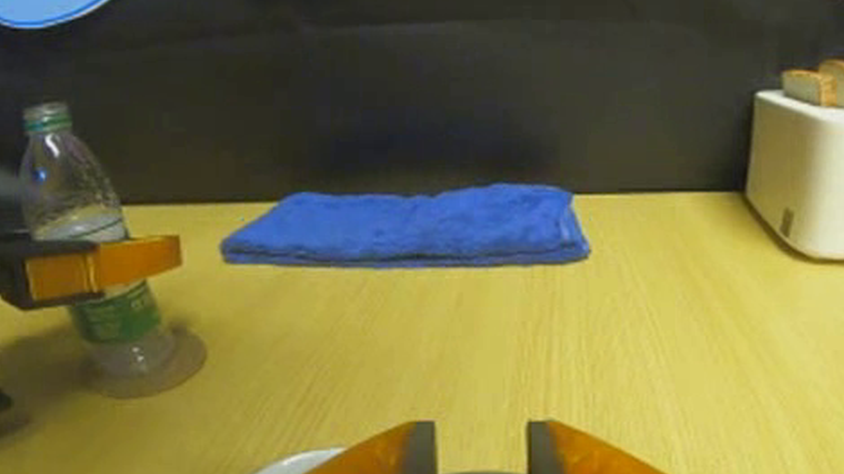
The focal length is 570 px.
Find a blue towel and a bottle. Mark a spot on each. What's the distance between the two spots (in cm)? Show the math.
Blue towel: at (510, 221), depth: about 59.2 cm
Bottle: at (70, 203), depth: about 29.3 cm
Gap in the image plane: about 28.8 cm
Depth gap = 59.2 - 29.3 = 29.9 cm
Total distance = sqrt(gap in the image plane^2 + depth gap^2) = sqrt(28.8^2 + 29.9^2) = 41.5 cm
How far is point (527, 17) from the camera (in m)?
0.58
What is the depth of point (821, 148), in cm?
43.4
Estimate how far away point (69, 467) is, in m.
0.26
